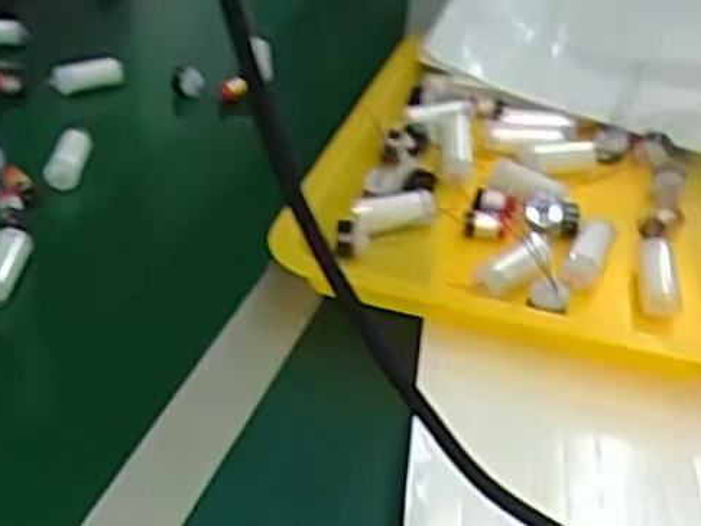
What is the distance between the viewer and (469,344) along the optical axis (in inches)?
20.30

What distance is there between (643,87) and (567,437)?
293 millimetres

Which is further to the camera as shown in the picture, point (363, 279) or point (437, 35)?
point (437, 35)

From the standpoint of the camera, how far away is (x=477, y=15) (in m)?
0.756

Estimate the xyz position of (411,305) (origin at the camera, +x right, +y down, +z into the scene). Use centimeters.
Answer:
(3.1, 2.2, 50.9)

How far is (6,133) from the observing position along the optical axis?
838mm

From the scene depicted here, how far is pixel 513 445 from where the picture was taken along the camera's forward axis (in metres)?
0.463

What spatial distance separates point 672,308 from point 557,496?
0.141 metres

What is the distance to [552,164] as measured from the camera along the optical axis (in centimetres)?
64.8

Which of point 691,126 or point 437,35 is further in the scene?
point 437,35

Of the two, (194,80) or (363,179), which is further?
(194,80)

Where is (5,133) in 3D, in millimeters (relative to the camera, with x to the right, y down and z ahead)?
(-293, -110, 832)

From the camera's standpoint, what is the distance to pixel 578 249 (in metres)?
0.589

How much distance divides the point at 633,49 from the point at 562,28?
7.6 centimetres

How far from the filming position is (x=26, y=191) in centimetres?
66.3

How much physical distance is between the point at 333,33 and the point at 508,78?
183 mm

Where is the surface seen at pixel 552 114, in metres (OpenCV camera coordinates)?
(0.136, -0.100, 0.673)

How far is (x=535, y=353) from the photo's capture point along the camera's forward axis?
0.508 metres

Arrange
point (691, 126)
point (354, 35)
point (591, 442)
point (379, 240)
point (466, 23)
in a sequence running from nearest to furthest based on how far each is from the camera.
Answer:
point (591, 442), point (379, 240), point (691, 126), point (466, 23), point (354, 35)

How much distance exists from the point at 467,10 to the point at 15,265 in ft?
1.290

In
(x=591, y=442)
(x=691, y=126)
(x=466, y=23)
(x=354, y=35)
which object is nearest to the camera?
(x=591, y=442)

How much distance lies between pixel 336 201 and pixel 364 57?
14.06 inches

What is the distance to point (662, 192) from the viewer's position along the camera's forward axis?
0.622 metres
